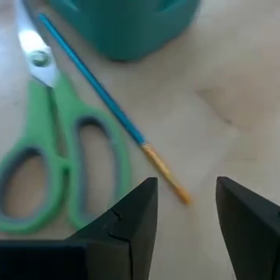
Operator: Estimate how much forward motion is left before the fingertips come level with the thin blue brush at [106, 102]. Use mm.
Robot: 62 millimetres
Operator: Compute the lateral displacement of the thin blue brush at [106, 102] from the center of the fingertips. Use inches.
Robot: left by 1.9 inches
